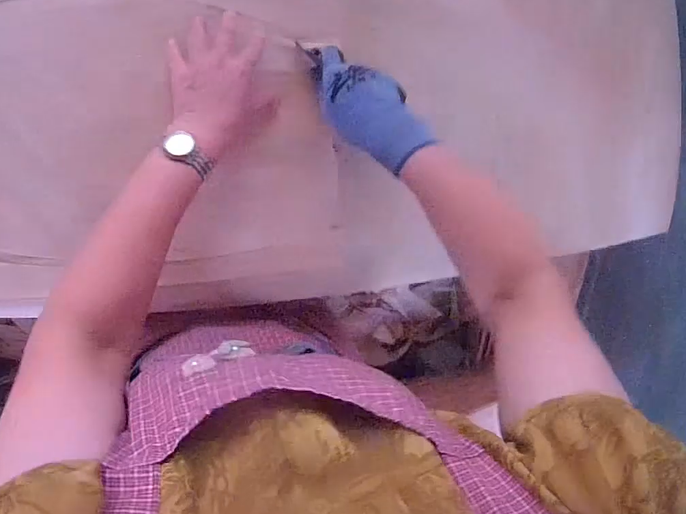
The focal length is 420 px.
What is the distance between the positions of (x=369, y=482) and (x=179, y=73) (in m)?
0.39

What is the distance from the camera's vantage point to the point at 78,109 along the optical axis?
0.38 meters

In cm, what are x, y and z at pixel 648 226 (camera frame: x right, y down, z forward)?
(83.9, -5.9, 91.7)

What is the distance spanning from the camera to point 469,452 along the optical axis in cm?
24.0

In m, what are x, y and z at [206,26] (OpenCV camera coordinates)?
(-0.142, -0.248, 0.386)

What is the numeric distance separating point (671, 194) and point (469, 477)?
1.18 meters

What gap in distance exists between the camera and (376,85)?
16.51 inches

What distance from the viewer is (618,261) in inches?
69.77

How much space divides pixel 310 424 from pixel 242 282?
368mm

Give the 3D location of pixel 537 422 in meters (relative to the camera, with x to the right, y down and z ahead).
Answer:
(0.126, 0.107, 0.233)

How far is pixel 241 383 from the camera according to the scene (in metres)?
0.22

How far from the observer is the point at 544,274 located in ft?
1.14

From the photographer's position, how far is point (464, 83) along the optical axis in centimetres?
55.1

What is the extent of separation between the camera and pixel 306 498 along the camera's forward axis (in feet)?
0.63

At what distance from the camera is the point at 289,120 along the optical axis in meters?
0.48
